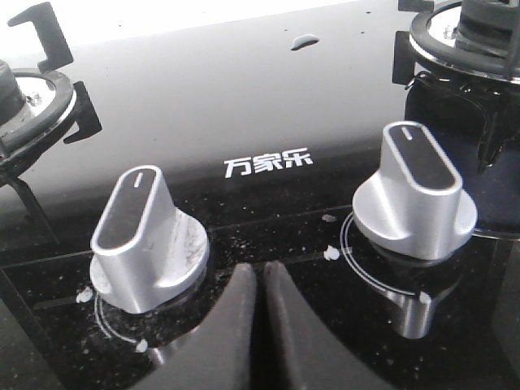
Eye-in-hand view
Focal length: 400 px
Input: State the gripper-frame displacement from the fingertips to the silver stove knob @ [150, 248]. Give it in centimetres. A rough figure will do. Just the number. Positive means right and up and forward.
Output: -4, 0, 2
